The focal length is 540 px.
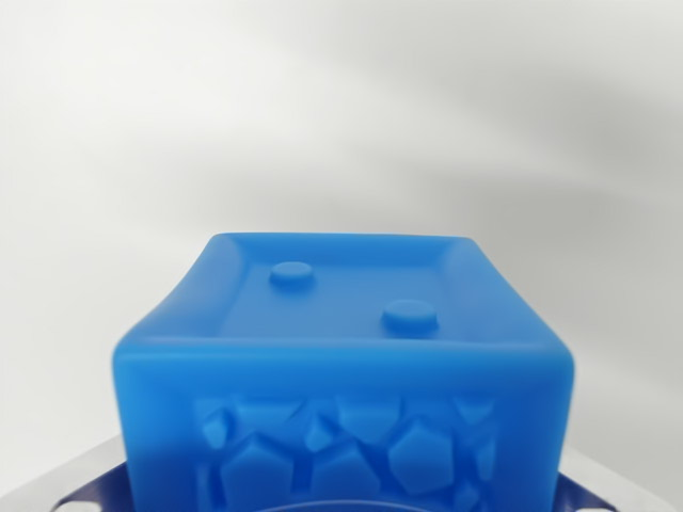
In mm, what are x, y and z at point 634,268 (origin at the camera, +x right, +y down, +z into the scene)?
(133, 5, 254)

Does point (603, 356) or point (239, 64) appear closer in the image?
point (239, 64)

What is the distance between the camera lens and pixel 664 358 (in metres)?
0.267

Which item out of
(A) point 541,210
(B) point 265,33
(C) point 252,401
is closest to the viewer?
(C) point 252,401

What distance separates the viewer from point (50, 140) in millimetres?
237

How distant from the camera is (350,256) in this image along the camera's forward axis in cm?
10.3

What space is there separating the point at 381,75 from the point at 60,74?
13.5cm

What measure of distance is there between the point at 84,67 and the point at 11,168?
0.057m

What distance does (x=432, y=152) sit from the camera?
238 mm

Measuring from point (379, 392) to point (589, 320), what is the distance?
22.2 cm

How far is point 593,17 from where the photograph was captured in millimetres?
223

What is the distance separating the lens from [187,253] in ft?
0.825

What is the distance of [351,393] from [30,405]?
267 millimetres

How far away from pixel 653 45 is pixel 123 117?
226mm

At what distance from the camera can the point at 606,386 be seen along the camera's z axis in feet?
0.889

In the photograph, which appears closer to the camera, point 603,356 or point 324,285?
point 324,285

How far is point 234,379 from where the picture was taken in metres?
0.068

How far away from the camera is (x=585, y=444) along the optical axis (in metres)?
0.280

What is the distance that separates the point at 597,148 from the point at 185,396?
0.223 meters

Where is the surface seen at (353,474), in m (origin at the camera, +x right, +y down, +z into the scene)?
(0.001, 0.029, 0.072)

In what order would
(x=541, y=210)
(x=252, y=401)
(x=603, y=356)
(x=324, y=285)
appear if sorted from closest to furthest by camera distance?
(x=252, y=401), (x=324, y=285), (x=541, y=210), (x=603, y=356)

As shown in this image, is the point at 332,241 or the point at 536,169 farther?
the point at 536,169

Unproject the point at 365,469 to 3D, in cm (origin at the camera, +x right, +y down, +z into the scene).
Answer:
(0.2, 2.8, 7.2)
